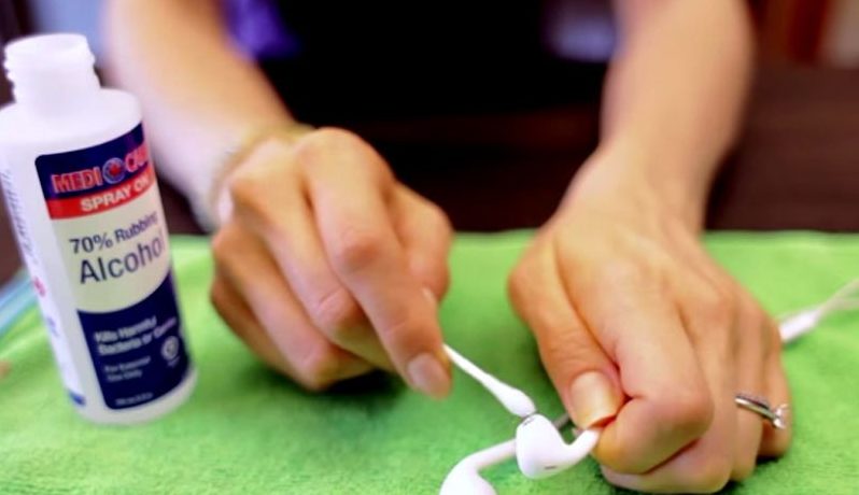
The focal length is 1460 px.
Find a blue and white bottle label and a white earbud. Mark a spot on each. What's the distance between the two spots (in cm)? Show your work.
Blue and white bottle label: pixel (117, 266), depth: about 49.1 cm
White earbud: pixel (549, 448), depth: about 45.2 cm
Offset in the image plane: about 15.3 cm
Depth offset = 49.1 - 45.2 = 3.9 cm
Straight-line distance = sqrt(offset in the image plane^2 + depth offset^2) = sqrt(15.3^2 + 3.9^2) = 15.8 cm
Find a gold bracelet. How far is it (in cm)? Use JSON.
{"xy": [238, 159], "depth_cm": 59.6}
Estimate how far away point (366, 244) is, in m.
0.483
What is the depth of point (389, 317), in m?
0.485
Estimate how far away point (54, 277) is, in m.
0.490
